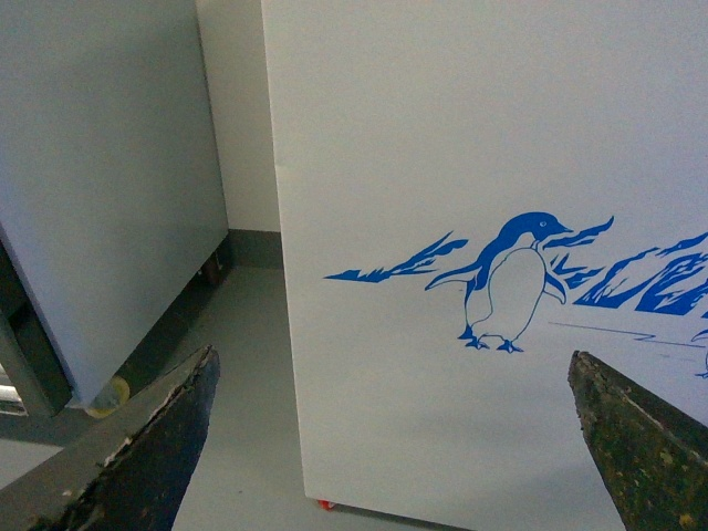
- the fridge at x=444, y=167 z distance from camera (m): 0.316
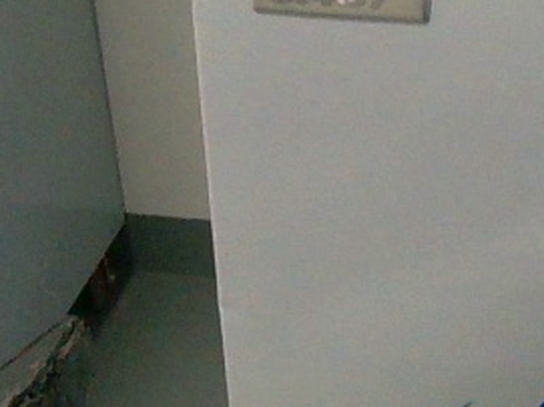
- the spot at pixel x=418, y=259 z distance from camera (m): 0.371
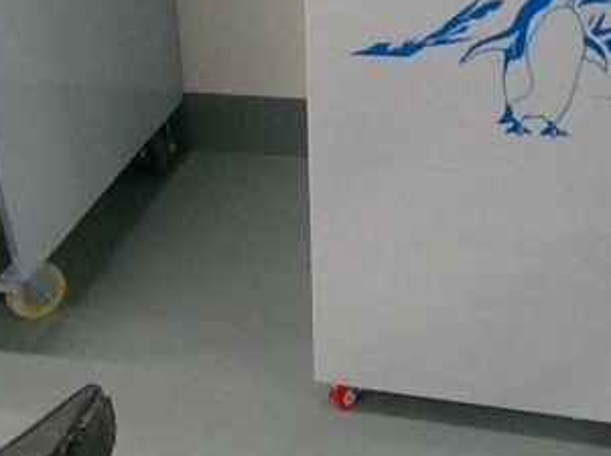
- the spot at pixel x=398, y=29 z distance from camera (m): 0.564
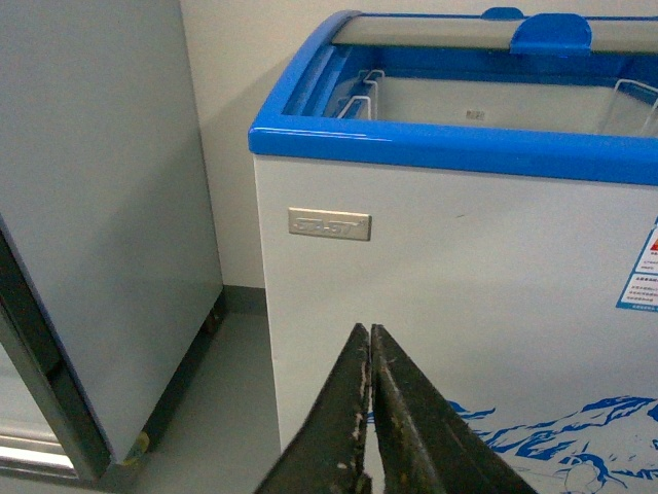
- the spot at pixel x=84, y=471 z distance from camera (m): 0.691
